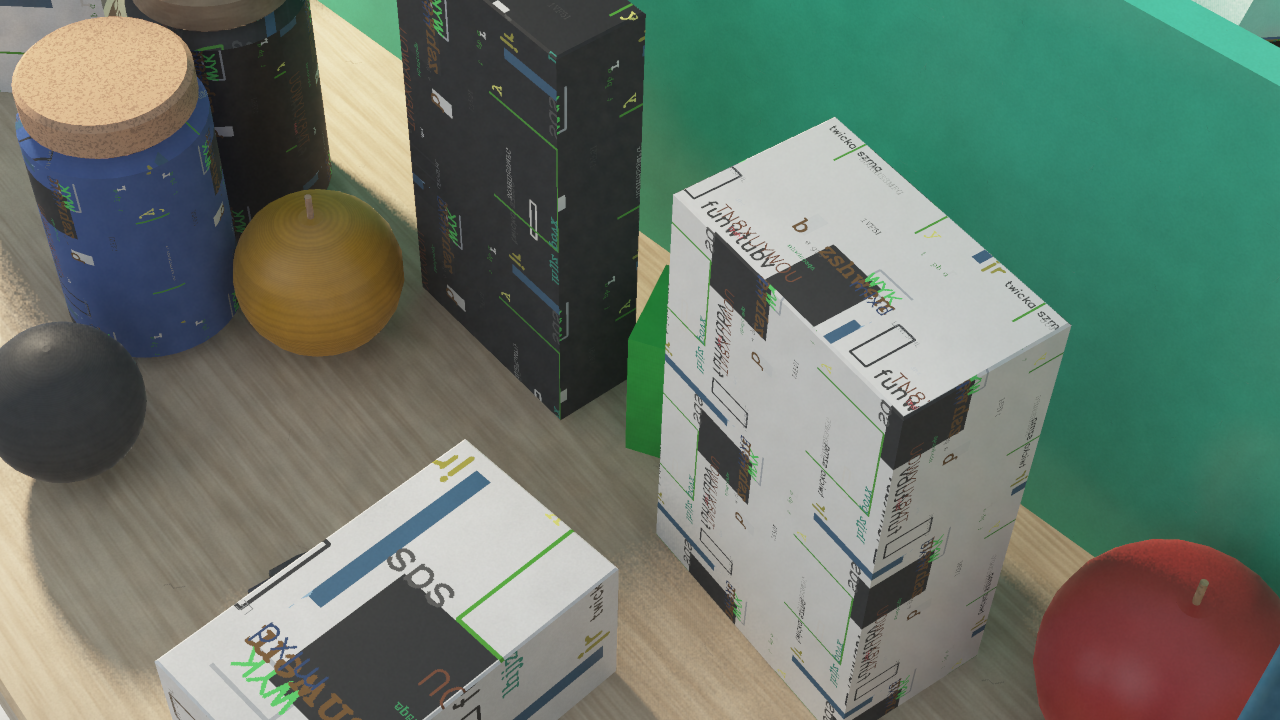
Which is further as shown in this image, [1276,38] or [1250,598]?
[1276,38]

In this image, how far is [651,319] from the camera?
2.175ft

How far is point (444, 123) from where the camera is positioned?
2.176 feet

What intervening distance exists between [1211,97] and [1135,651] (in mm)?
164

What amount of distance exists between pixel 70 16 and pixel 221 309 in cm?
16.0

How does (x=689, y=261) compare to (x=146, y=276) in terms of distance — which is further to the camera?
(x=146, y=276)

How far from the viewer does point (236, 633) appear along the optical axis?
1.884 ft

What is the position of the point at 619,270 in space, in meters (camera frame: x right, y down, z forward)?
(-0.007, -0.032, 0.673)

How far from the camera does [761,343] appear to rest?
545 mm

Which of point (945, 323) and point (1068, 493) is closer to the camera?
point (945, 323)

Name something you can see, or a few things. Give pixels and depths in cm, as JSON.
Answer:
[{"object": "box", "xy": [530, 180], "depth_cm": 63.2}]

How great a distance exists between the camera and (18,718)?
624 mm

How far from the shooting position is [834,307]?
0.52 meters

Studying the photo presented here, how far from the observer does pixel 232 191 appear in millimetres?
744

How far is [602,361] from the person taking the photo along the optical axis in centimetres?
70.3

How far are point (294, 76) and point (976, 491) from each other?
31.7 cm

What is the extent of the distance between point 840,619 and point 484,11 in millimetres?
219

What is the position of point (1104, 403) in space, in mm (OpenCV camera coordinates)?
(152, 14, 626)
